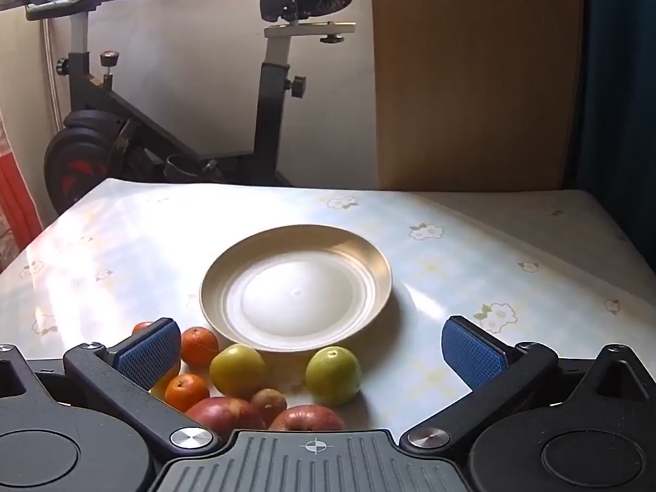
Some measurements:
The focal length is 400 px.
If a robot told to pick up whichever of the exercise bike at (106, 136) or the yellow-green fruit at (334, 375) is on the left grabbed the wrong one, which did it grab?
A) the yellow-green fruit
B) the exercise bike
A

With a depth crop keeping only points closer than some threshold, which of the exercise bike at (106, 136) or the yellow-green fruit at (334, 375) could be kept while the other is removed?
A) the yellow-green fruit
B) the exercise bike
A

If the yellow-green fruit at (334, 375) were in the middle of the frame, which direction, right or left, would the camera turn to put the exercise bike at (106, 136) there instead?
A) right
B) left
B

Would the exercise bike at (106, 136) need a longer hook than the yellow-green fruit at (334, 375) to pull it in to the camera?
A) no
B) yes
B

